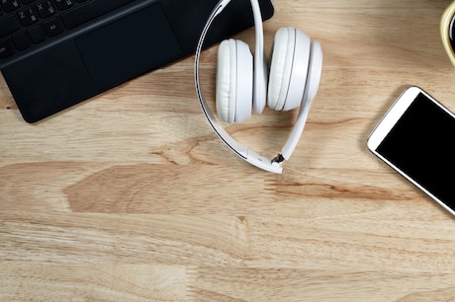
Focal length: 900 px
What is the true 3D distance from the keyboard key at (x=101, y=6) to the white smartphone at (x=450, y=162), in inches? It comes to 14.0 in.
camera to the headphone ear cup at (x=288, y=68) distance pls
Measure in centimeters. Maybe 77.6 cm.
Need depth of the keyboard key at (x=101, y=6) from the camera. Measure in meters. Maybe 0.838 m.
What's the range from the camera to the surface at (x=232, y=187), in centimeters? Close to 85.4 cm.
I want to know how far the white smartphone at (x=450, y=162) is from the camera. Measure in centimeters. It's 84.2 cm away.
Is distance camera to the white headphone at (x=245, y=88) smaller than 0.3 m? No.
